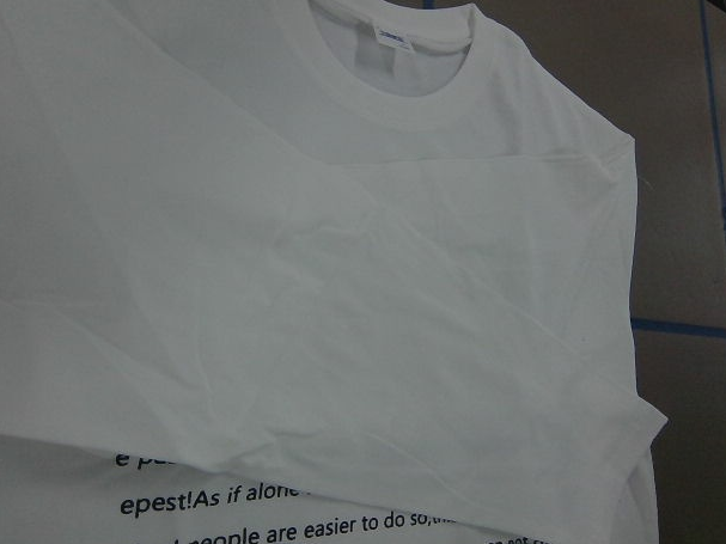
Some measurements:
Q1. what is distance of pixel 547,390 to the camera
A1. 41.5 cm

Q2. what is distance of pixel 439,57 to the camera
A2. 42.4 cm

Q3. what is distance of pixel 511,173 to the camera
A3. 44.0 cm

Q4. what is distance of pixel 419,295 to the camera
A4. 37.4 cm

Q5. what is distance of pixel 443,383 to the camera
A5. 37.1 cm

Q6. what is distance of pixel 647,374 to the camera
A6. 48.9 cm

